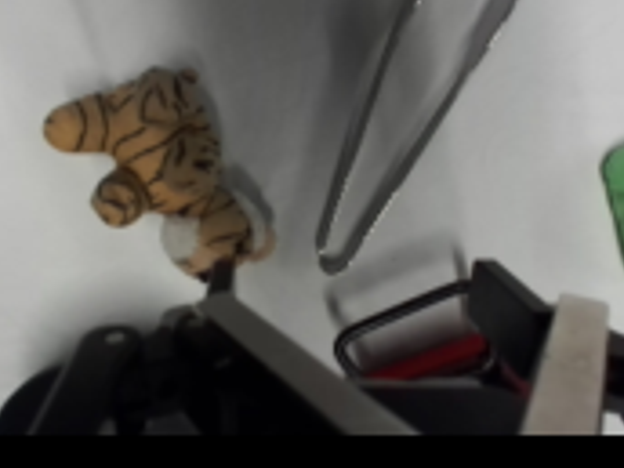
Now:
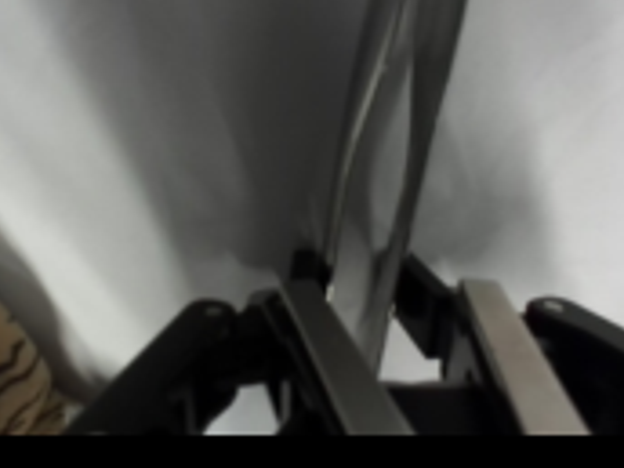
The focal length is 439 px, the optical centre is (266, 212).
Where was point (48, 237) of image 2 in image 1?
[230, 93]
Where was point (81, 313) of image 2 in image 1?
[235, 141]
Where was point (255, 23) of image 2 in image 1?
out of view
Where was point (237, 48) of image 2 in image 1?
[352, 7]
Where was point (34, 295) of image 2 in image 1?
[212, 126]
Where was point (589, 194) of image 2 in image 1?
[517, 115]
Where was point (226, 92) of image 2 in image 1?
[342, 29]
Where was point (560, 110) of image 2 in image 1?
[507, 67]
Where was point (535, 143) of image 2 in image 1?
[492, 83]
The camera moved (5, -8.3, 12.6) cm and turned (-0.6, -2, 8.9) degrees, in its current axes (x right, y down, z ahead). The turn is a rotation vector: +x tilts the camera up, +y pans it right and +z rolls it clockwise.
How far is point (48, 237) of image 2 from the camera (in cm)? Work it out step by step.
In image 1: (230, 93)
Lens distortion: small
With the camera's turn undone = (230, 93) rotated by (0.6, 2, -8.9) degrees = (227, 94)
Shift in x = 227 - 48 = 179 px
Pixels from centre = 227 - 266 = -39 px
Depth = (focal length · move right - pixels from centre · move ahead) / shift = (439 · 5 - (-39) · 12.6) / 179 = (2195 - (-491.4)) / 179 = 2686.4 / 179 = 15.0 cm
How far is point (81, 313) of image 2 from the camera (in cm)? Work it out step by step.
In image 1: (235, 141)
Lens distortion: small
With the camera's turn undone = (235, 141) rotated by (0.6, 2, -8.9) degrees = (239, 141)
Shift in y = 141 - 313 = -172 px
Pixels from centre = 141 - 212 = -71 px
Depth = (focal length · move down - pixels from centre · move ahead) / shift = (439 · (-8.3) - (-71) · 12.6) / (-172) = (-3643.7 - (-894.6)) / (-172) = -2749.1 / (-172) = 16.0 cm
